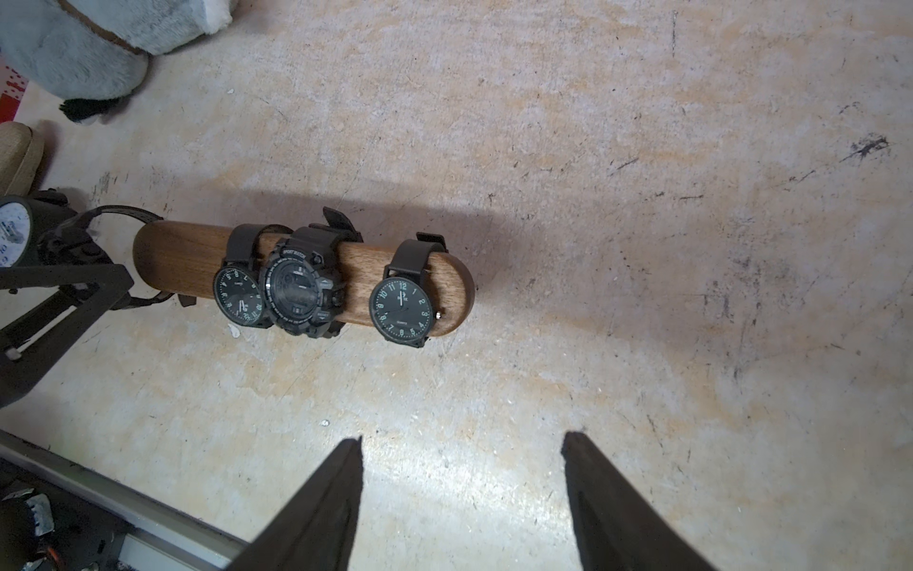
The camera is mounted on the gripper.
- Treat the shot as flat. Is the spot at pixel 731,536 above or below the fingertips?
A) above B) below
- B)
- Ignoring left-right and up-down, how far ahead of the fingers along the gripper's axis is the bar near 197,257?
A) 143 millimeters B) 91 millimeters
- A)
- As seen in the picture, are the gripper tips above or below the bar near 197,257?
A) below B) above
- A)
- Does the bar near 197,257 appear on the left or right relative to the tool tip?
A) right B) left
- B)
